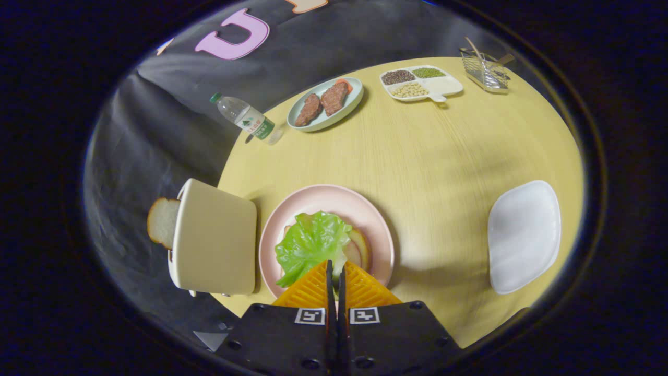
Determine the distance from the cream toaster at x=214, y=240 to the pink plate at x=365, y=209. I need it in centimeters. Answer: about 24.3 cm
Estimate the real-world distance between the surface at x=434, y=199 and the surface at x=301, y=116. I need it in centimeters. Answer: about 36.0 cm
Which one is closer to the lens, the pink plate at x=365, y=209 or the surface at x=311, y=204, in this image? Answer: the pink plate at x=365, y=209
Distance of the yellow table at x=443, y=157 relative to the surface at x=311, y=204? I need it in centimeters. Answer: about 20.9 cm
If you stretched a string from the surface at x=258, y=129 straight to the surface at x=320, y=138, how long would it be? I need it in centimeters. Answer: about 17.2 cm
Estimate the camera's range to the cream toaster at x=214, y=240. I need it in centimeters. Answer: about 21.5 cm
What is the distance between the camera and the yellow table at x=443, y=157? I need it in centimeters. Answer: about 20.0 cm
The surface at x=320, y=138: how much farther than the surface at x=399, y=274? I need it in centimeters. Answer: about 16.1 cm
